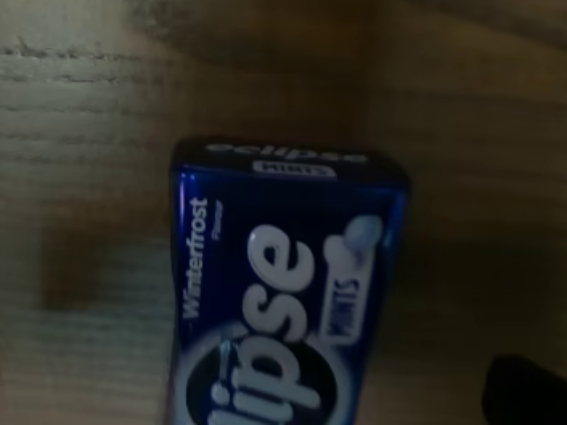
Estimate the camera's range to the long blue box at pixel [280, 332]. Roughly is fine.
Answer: 8 cm
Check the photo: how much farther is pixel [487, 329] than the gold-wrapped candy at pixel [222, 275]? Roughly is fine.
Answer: not visible
